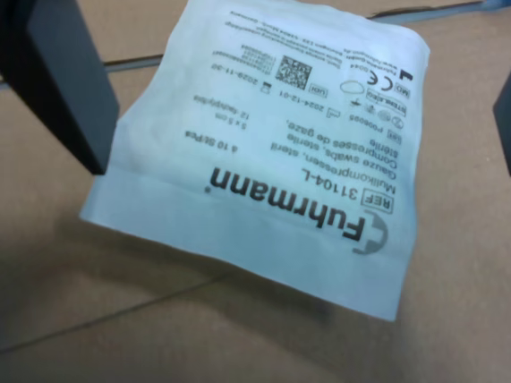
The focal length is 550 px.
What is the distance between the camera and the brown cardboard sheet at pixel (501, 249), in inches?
6.3
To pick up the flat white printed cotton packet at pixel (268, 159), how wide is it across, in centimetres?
6.9
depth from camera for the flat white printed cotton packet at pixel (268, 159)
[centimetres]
12.5
